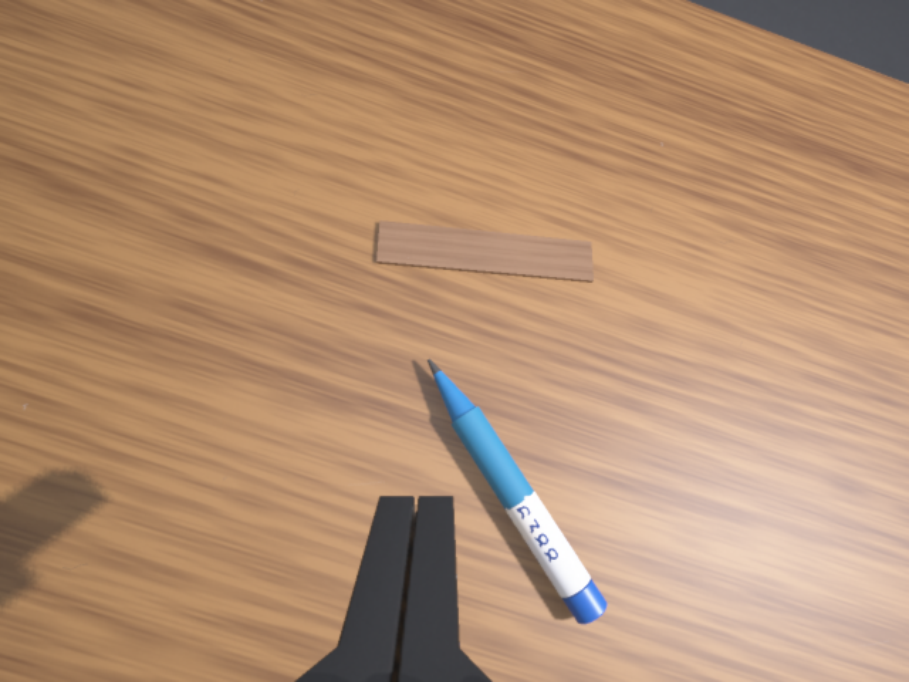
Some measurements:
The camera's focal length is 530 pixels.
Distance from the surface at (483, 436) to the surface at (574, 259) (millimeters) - 124 millimeters
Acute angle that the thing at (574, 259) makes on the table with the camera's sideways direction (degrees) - 1°
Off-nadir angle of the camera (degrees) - 19°
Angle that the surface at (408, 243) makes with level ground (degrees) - 0°
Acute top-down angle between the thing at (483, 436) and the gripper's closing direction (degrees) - 57°
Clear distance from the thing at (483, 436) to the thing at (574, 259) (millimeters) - 56 millimeters
